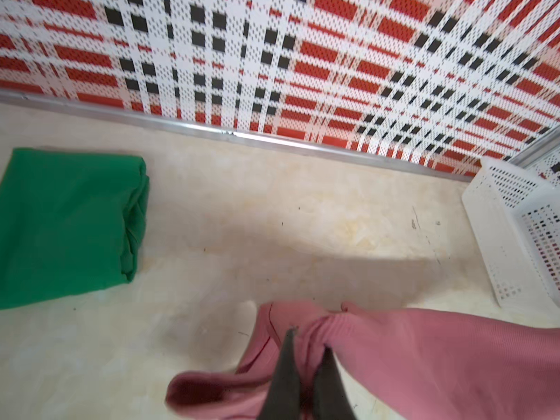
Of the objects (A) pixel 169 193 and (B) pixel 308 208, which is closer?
(A) pixel 169 193

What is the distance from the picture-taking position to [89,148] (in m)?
0.40

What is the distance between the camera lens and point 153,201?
37.9 centimetres

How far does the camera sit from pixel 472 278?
45.4 cm

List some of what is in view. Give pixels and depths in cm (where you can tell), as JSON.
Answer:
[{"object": "white perforated basket", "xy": [531, 233], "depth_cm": 56.2}, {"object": "pink cloth", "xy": [437, 359]}]

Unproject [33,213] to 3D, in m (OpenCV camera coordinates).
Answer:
(-0.278, 0.003, 0.300)

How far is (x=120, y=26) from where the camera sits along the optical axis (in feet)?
1.22

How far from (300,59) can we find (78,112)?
38.9cm

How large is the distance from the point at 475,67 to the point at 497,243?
340 millimetres

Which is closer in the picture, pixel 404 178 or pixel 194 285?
pixel 194 285

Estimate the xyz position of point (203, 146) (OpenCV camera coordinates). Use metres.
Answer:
(-0.138, -0.110, 0.455)

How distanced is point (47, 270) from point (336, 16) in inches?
19.20

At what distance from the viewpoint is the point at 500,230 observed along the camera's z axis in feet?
1.44

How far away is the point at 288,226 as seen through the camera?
0.41 meters

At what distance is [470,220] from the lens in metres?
0.54

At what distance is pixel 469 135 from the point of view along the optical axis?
57.6 centimetres

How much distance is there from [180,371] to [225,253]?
14.1 cm
